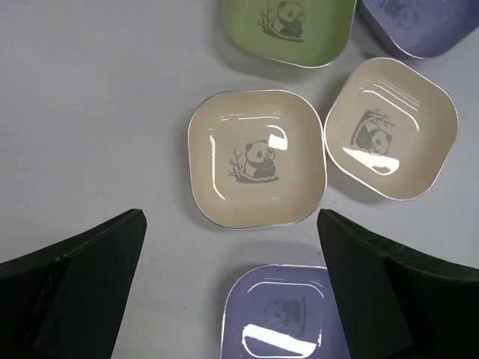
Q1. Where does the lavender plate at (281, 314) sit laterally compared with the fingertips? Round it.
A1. 5 cm right

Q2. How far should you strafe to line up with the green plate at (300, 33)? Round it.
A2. 8 cm right

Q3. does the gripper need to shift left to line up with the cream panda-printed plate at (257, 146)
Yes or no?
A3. no

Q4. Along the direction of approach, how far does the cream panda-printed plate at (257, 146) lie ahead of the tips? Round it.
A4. around 16 cm

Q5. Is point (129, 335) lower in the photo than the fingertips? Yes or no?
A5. yes

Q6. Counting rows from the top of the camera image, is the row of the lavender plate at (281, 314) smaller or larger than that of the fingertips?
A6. larger

